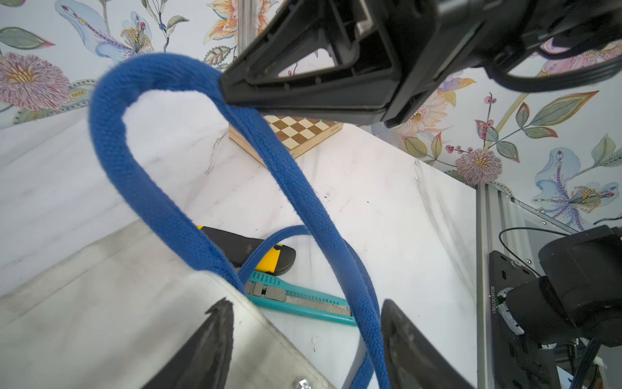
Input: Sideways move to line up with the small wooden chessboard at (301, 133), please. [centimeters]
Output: 1.3 to the left
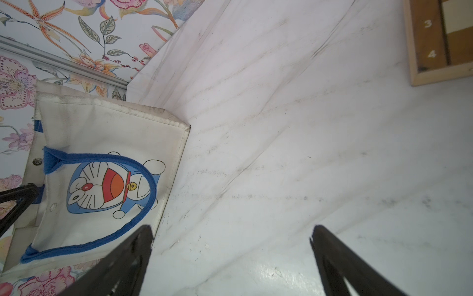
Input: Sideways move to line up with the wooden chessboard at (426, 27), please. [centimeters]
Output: 16.0 to the right
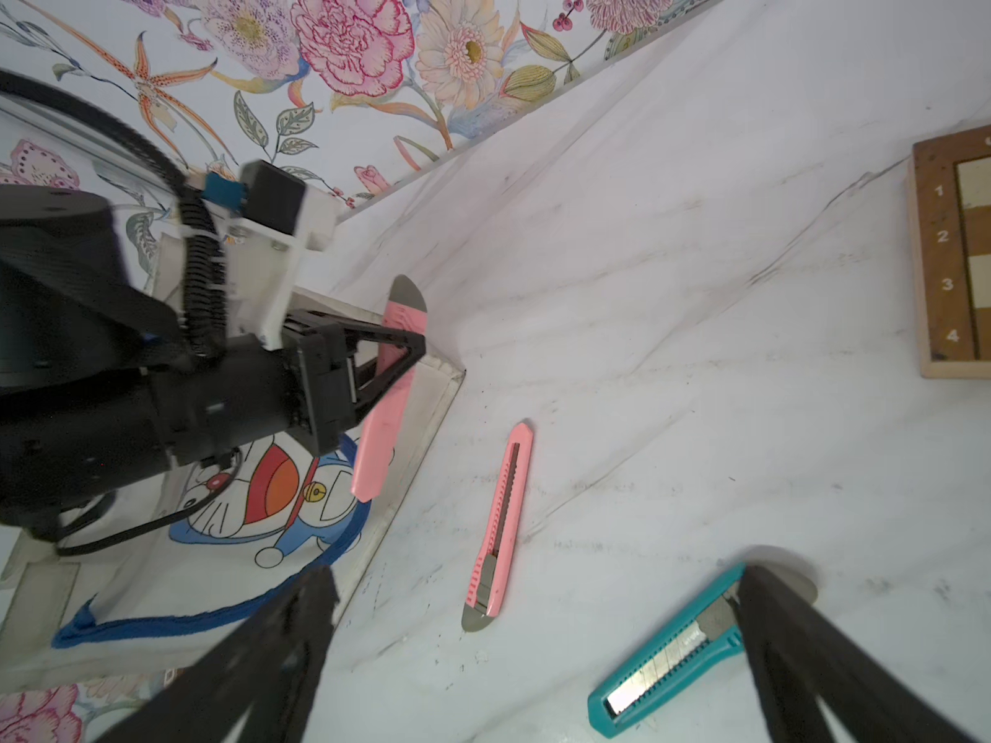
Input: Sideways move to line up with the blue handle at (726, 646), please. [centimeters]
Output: 10.9 to the right
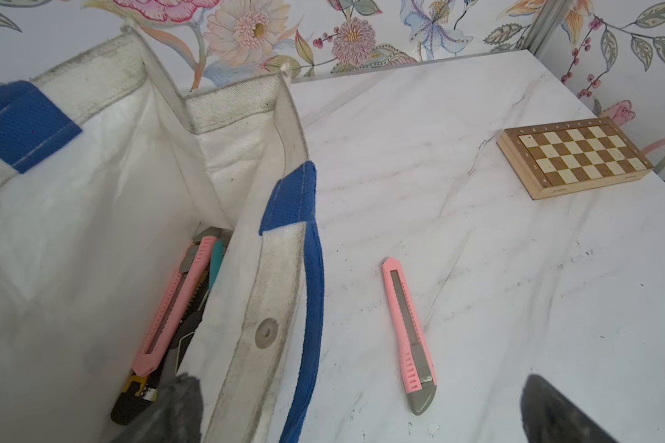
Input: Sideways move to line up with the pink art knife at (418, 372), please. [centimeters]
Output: 5.6 to the right
